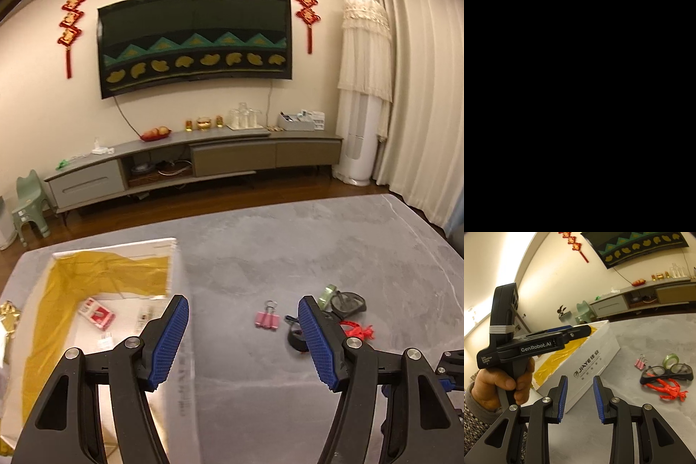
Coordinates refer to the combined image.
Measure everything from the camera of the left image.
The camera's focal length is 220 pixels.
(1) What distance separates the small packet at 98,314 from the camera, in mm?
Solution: 301
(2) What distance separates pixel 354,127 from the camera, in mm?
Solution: 1416
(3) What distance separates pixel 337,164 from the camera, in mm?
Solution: 1684
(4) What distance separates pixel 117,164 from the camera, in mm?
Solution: 1251
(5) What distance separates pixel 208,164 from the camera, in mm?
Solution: 1402
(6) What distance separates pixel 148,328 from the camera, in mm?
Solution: 84
